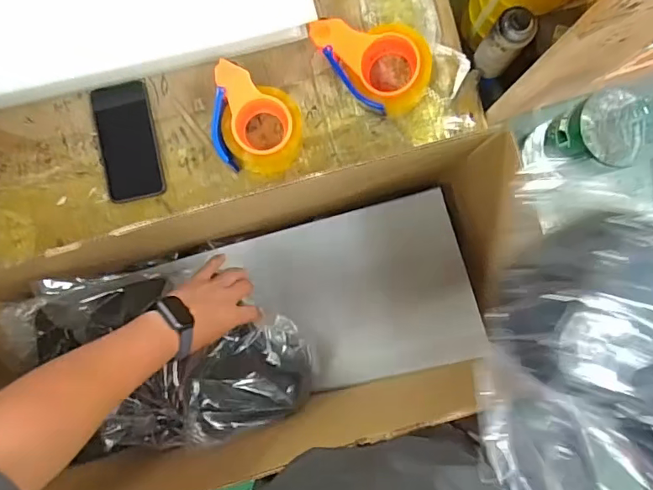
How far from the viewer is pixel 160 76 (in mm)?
693

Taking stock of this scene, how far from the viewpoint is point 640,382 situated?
0.37 m

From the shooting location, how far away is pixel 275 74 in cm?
70.0

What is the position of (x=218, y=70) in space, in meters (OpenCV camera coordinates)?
(-0.142, -0.230, 0.642)

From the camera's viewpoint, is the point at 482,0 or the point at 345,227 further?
the point at 345,227

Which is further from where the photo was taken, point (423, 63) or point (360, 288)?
point (360, 288)

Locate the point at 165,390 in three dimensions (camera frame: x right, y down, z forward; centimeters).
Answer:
(-23.7, 21.4, 71.3)

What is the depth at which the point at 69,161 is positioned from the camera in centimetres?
68.0

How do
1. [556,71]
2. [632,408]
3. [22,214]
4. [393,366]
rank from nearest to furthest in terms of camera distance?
[632,408] < [556,71] < [22,214] < [393,366]

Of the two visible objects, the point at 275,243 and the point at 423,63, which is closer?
the point at 423,63

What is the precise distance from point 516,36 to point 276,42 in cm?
31.7

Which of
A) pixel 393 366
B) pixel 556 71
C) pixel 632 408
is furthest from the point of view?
pixel 393 366

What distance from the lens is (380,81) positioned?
27.51 inches

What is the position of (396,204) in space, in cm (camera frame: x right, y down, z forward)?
(11.4, -6.6, 79.8)

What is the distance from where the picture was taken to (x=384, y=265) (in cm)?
81.4

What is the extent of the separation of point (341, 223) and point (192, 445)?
0.41 meters

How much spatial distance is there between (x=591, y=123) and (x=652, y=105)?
0.08 metres

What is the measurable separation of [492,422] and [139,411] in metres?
0.57

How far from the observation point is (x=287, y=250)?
82.4 centimetres

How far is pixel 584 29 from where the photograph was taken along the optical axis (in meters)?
0.47

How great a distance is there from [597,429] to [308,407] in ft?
1.33

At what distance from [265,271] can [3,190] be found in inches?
15.43

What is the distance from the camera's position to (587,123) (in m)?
0.72
